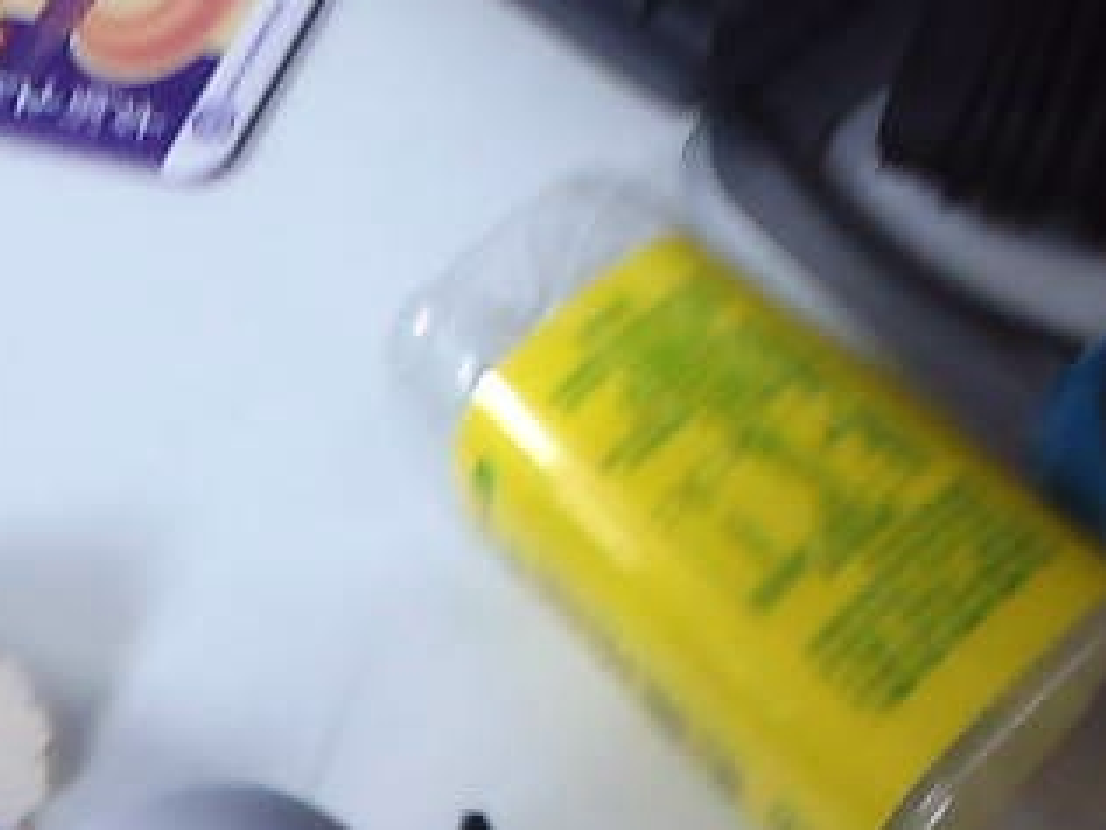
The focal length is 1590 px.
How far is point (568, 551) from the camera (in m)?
0.233
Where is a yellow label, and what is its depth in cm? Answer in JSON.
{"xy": [785, 548], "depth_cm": 21.4}
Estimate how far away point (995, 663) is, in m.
0.199
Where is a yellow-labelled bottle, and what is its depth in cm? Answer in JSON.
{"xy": [925, 688], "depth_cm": 19.9}
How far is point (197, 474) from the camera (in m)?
0.311
